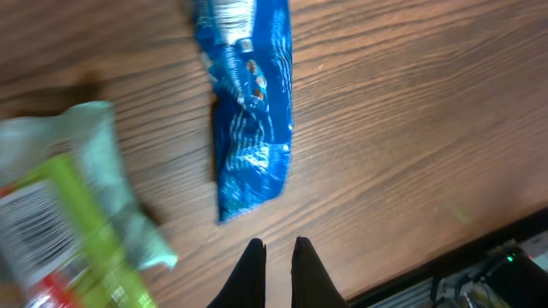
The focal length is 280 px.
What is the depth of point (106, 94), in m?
0.158
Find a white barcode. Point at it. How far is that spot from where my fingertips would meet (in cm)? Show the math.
Where the fingertips would meet: at (272, 252), depth ≈ 9.5 cm
White barcode: at (38, 235), depth ≈ 12.1 cm
Forward = object depth - fingertip depth = 12.1 - 9.5 = 2.6 cm
Right of the fingertips ≈ -10.4 cm
Down from the fingertips ≈ 0.2 cm
Distance = sqrt(forward^2 + right^2 + down^2) = sqrt(2.6^2 + (-10.4)^2 + 0.2^2) = 10.7 cm
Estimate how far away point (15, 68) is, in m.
0.140
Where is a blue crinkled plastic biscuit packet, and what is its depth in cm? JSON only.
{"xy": [242, 26], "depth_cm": 13.1}
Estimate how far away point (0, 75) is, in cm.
13.9
